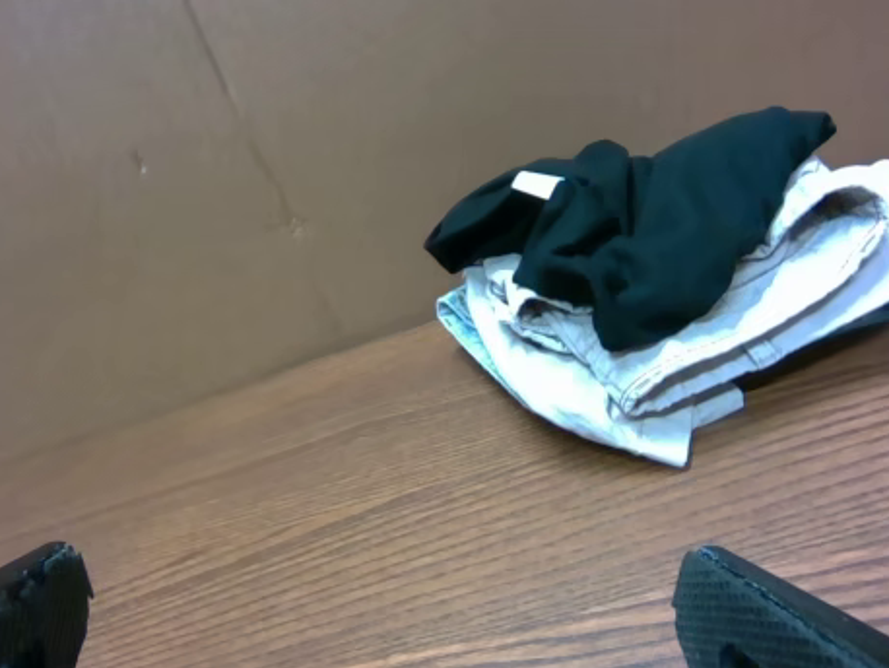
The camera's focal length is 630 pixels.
Question: What is the projected distance from the fingertips to the black garment seen at x=643, y=232 along the approach direction? Answer in a sentence.
Answer: Depth-wise, along the approach, the black garment seen at x=643, y=232 lies in front of the fingers by 28.9 centimetres.

Question: In this picture, how far from the camera is the white printed tag seen at x=534, y=183? Answer in a sentence.
Answer: The z-distance from the camera to the white printed tag seen at x=534, y=183 is 40.2 centimetres.

Question: Left of the end effector or right of it, where's the white printed tag seen at x=534, y=183? Answer in a sentence.
Answer: Compared with the jaws, the white printed tag seen at x=534, y=183 is off to the right.

Question: In this wrist-cam shot, is the black garment seen at x=643, y=232 on the left or the right side of the fingers? Answer in a sentence.
Answer: To bring the tool in line with the black garment seen at x=643, y=232, nudge it right.

